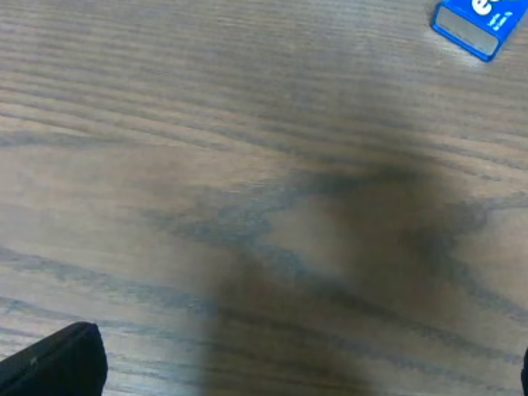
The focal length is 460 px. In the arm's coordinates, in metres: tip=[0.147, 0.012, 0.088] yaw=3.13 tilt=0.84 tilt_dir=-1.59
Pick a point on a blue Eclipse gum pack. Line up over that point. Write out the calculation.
Blue Eclipse gum pack: at (478, 16)
Going straight down, the gripper lands at: (307, 359)
Offset right in the picture ≈ 0.084 m
Offset up in the picture ≈ 0.160 m
Picture right, in the arm's axes = (cos(yaw), sin(yaw)) = (cos(3.13), sin(3.13)) = (-1.000, 0.012)
Picture up, in the arm's axes = (-sin(yaw), cos(yaw)) = (-0.012, -1.000)
Move = offset right × picture right + offset up × picture up = 0.084 × (-1.000, 0.012) + 0.160 × (-0.012, -1.000) = (-0.086, -0.159) m
New position = tip + move = (0.147, 0.012) + (-0.086, -0.159) = (0.061, -0.147) m
Length of the move = √((-0.086)² + (-0.159)²) = 0.181 m
Lined up before moving (within 0.02 m)? 0.181 ≥ 0.02, so no
